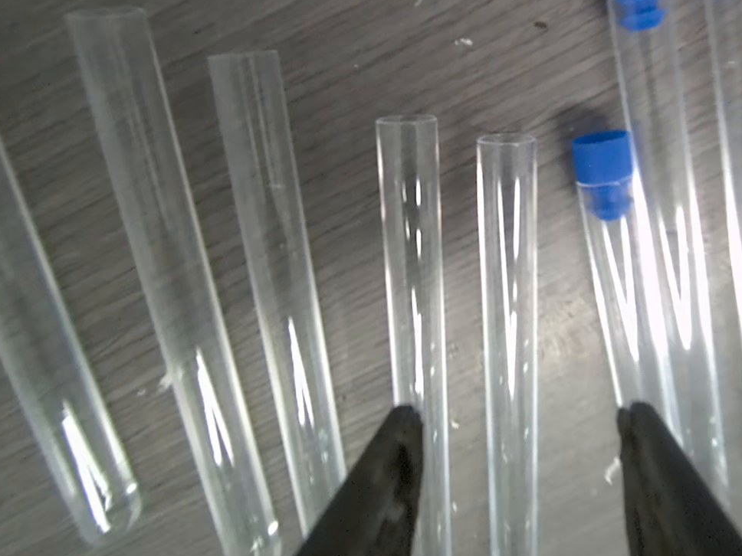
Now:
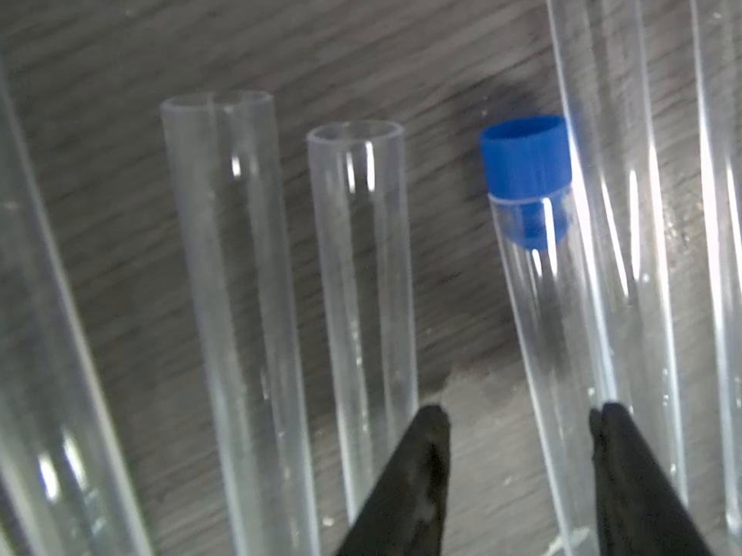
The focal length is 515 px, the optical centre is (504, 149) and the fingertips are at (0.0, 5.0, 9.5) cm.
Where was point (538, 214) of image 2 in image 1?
[610, 194]
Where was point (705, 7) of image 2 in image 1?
[722, 57]
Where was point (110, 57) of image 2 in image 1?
[343, 93]
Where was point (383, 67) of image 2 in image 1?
[508, 98]
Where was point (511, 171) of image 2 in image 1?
[592, 165]
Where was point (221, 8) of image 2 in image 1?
[410, 62]
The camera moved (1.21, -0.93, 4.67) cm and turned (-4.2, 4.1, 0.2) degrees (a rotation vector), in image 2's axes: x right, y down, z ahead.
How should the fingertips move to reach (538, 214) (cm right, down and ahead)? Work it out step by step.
Match in image 1: (610, 194)
Lens distortion: small
Without the rotation = (610, 194) rotated by (4.2, -4.1, -0.2) degrees = (572, 156)
Parallax in y = 156 - 214 = -58 px
Pixels from centre = 156 - 149 = 7 px
Depth = (focal length × move down - pixels from centre × move ahead) / parallax = (515 × (-0.93) - 7 × 4.67) / (-58) = (-478.95 - 32.69) / (-58) = -511.64 / (-58) = 8.8 cm
Right of the camera = (x - centre x) × depth / focal length = (538 - 504) × 8.8 / 515 = 0.6 cm
Down from the camera = (y - centre y) × depth / focal length = (214 - 149) × 8.8 / 515 = 1.1 cm
From the fingertips = (right, down, depth) - fingertips = (0.6, 1.1, 8.8) - (0.0, 5.0, 9.5) = (0.6, -3.9, -0.7) cm
Between the fingers? no
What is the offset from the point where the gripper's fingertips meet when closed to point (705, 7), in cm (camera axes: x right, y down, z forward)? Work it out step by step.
Match in image 1: (722, 57)
Lens distortion: small
Without the rotation = (722, 57) rotated by (4.2, -4.1, -0.2) degrees = (682, 20)
Parallax in x = 682 - 705 = -23 px
Pixels from centre = 682 - 504 = 178 px
Depth = (focal length × move right - pixels from centre × move ahead) / parallax = (515 × 1.21 - 178 × 4.67) / (-23) = (623.15 - 831.26) / (-23) = -208.11 / (-23) = 9.0 cm
Right of the camera ≈ 3.5 cm
Down from the camera ≈ -2.3 cm
From the fingertips = (right, down, depth) - fingertips = (3.5, -2.3, 9.0) - (0.0, 5.0, 9.5) = (3.5, -7.3, -0.5) cm
Between the fingers? no
